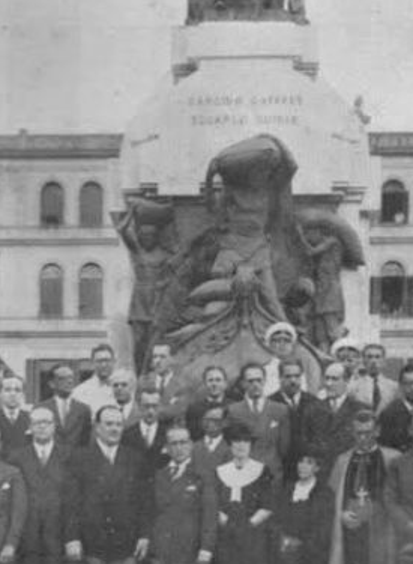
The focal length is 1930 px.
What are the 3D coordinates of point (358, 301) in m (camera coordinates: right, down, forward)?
(1.20, 0.15, 15.16)

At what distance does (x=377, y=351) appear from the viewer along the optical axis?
12463 mm

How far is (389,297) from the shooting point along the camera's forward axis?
33092 millimetres

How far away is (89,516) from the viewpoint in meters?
11.1

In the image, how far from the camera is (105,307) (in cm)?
3107

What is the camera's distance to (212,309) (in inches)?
558

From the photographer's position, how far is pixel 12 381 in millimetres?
12036

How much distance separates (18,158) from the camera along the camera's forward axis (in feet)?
110

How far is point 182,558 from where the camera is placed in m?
10.9

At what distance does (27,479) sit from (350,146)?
5103mm

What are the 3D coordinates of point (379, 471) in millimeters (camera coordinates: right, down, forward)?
(985, 1079, 10981)

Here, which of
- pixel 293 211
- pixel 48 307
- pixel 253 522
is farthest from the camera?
pixel 48 307

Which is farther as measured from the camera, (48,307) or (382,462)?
(48,307)

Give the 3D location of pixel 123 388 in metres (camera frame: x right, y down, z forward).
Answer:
(-0.51, 0.66, 12.03)

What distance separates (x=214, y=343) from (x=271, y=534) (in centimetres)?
317

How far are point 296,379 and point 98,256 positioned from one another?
2210cm

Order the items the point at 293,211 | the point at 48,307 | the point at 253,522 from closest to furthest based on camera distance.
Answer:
the point at 253,522
the point at 293,211
the point at 48,307

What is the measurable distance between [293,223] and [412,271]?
19273 millimetres

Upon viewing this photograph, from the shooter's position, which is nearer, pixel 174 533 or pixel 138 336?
pixel 174 533

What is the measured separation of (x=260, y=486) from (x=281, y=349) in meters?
1.62

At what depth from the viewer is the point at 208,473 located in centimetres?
1107

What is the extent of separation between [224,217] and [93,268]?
58.9 feet

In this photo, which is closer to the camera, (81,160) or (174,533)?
(174,533)
